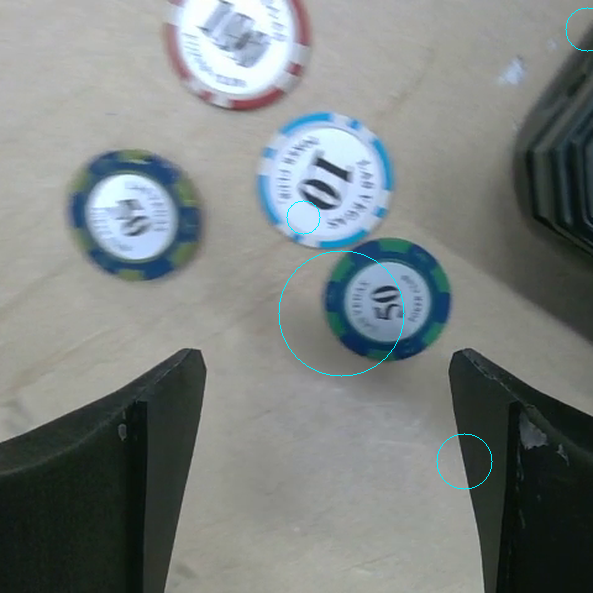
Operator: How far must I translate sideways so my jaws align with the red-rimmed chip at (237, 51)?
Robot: 2.5 centimeters to the left
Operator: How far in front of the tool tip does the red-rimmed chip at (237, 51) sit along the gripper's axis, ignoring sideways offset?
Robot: 6.9 centimeters
